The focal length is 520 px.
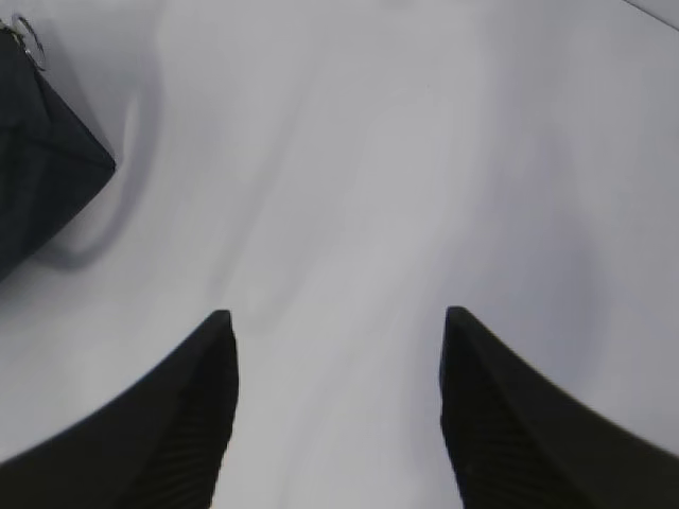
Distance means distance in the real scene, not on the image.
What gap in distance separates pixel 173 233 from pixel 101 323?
7.8 cm

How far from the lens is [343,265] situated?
1.263ft

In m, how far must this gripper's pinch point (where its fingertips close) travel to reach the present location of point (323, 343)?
0.268

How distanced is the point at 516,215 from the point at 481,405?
338 mm

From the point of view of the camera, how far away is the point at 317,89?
0.382 m

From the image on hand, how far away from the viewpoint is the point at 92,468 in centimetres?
6.3

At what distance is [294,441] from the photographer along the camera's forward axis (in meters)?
0.380

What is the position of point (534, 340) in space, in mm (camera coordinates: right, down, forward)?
(150, 83, 408)

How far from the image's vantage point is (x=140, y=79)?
1.189 feet

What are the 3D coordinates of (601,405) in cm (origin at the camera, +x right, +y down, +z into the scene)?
(20.6, 13.6, 41.8)

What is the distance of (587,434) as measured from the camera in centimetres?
7.1

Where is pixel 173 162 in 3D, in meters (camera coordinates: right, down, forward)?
(-0.118, -0.051, 0.366)

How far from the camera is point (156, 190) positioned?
36.4 cm

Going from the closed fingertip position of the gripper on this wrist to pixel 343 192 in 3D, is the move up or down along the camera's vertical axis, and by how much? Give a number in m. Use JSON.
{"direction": "up", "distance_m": 0.057}

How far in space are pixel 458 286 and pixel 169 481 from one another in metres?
0.346

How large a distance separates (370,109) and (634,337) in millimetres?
279

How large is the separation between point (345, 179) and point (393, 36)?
0.113m

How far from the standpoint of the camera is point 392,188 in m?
0.390

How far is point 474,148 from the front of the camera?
400 millimetres

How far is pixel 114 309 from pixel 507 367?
327 millimetres

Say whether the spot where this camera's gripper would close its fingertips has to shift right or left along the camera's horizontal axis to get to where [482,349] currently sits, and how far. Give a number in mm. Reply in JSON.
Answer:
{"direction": "right", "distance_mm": 27}

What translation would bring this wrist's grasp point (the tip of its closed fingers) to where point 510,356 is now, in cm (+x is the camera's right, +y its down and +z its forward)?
(3.2, -0.3, -2.6)
